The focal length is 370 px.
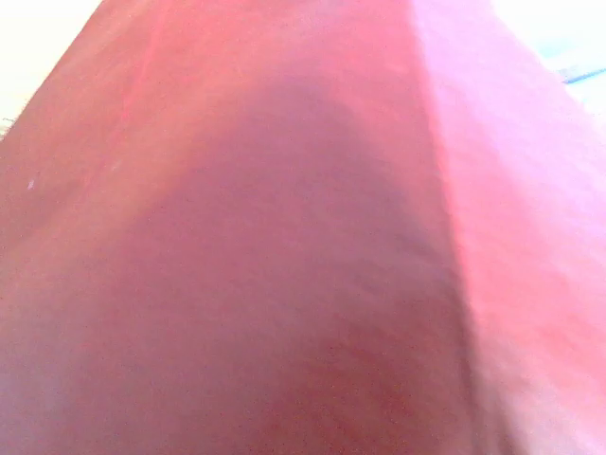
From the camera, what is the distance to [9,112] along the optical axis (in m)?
0.136

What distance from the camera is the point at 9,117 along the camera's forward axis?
13.6 cm

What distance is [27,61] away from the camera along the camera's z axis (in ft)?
0.472

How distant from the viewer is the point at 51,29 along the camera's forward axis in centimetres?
15.3

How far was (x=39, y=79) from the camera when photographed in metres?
0.146

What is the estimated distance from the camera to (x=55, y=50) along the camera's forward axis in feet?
0.499
